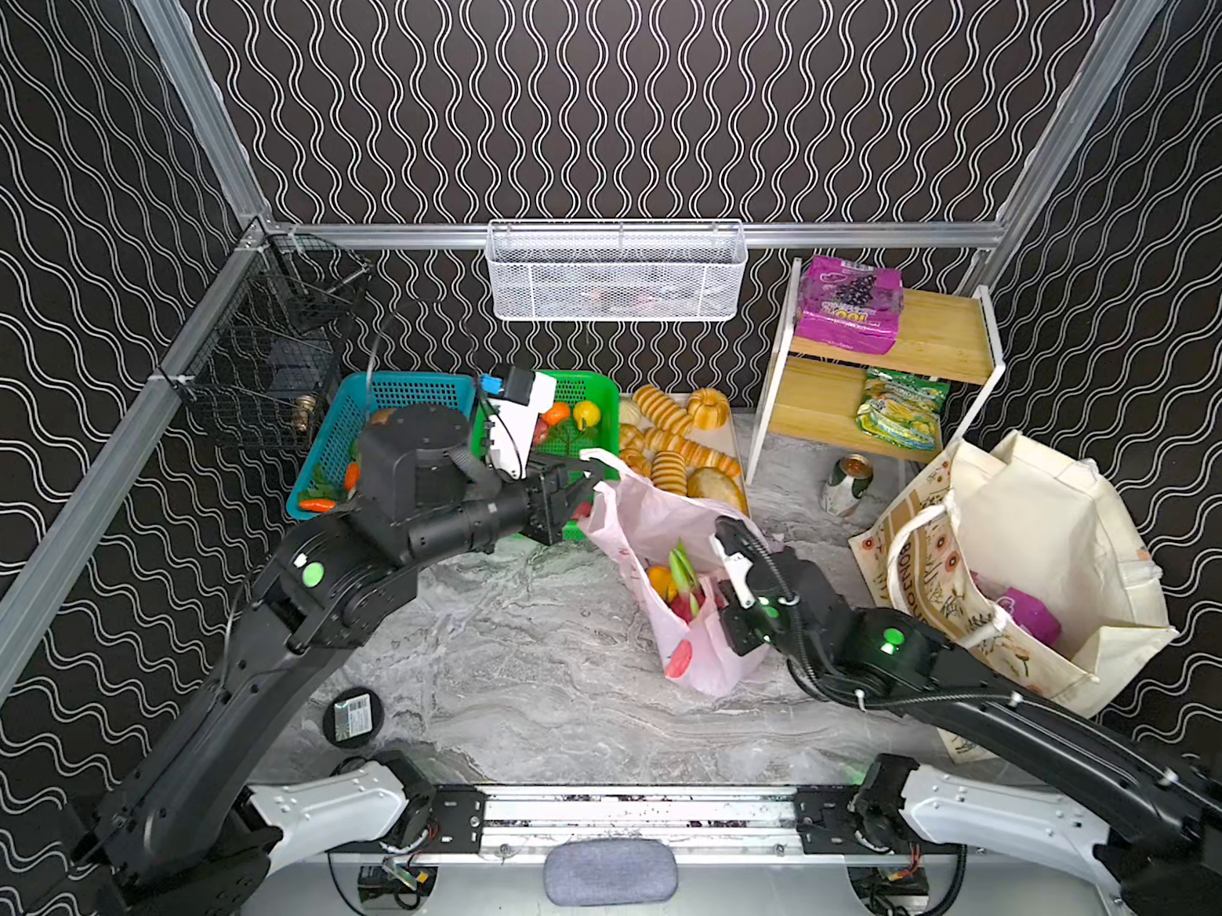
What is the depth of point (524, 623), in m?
0.94
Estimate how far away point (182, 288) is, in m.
0.78
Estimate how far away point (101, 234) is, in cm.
64.4
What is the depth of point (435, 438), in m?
0.39
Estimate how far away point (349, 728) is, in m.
0.82
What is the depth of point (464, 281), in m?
1.05
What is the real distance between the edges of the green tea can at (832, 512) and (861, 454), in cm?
11.5
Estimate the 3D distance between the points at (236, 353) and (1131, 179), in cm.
125.3
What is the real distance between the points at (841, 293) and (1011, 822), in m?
0.66
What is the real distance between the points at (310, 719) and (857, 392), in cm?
102.9
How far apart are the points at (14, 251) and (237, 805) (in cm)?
54.3
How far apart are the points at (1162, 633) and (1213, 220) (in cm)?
44.4
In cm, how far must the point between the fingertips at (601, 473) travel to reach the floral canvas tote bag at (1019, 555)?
65.8
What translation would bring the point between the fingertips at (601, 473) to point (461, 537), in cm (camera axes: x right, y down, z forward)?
-10.9, 4.9, -11.3
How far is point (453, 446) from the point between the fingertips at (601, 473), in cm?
20.3
